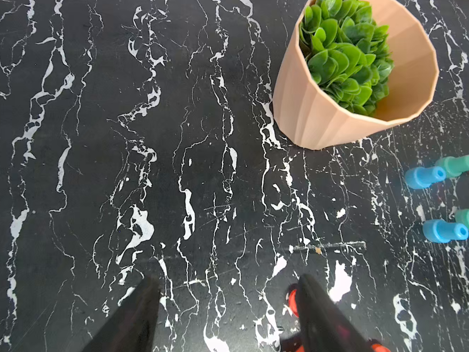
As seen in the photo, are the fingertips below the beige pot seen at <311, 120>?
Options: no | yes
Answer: yes
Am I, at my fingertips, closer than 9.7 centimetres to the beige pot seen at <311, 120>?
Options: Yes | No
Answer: No
